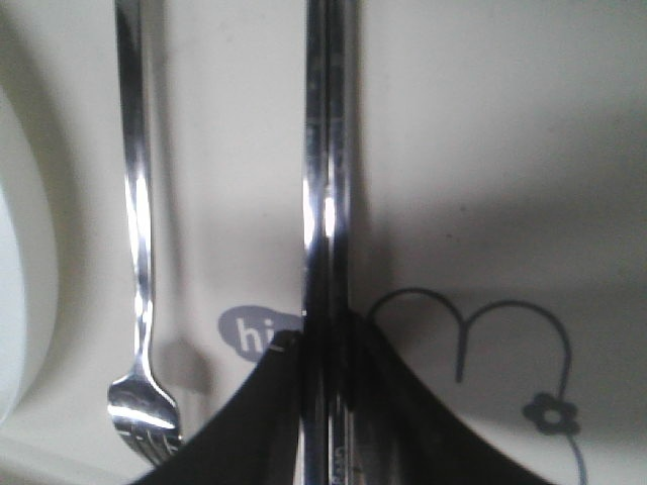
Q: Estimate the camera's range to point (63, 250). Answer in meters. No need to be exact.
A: Point (63, 250) sits about 0.15 meters away.
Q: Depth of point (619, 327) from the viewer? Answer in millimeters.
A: I'd estimate 108 millimeters.
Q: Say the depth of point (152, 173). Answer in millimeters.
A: It's 136 millimeters away.
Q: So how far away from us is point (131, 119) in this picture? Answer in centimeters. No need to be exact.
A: Its depth is about 13 centimeters.
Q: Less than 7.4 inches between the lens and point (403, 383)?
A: Yes
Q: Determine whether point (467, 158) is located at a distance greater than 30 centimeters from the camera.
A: No
